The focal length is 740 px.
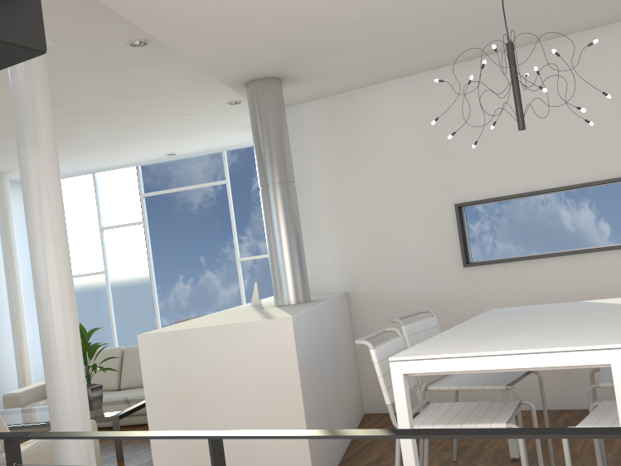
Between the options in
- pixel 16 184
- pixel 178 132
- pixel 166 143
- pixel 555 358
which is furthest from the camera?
pixel 16 184

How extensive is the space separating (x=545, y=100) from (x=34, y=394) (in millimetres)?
4569

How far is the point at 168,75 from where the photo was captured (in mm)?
4769

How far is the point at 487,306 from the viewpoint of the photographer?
466 centimetres

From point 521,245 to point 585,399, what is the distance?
38.8 inches

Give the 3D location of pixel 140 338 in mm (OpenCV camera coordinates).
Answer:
(-795, 494, 3398)

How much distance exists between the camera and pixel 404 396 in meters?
2.38

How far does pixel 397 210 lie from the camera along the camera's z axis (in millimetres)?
4909

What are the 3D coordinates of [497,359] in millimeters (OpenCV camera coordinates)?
(565, 382, 2243)

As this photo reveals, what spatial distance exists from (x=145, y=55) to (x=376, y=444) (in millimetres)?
2614

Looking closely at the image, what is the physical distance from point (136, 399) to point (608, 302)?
3.25 meters

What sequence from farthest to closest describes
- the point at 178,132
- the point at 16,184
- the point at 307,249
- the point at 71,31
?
the point at 16,184, the point at 178,132, the point at 307,249, the point at 71,31

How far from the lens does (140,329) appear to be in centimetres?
813

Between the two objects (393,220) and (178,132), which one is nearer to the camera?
(393,220)

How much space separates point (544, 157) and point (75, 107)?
3.20 metres

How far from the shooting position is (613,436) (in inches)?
50.2

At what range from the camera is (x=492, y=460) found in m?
3.61

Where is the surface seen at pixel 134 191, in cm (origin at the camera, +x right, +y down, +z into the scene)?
(-197, -47, 817)

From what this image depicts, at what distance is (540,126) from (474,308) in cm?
119

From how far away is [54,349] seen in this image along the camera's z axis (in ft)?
8.89

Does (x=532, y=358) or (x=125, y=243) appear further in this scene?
(x=125, y=243)

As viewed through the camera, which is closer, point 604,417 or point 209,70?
point 604,417

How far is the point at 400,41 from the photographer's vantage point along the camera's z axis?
404cm
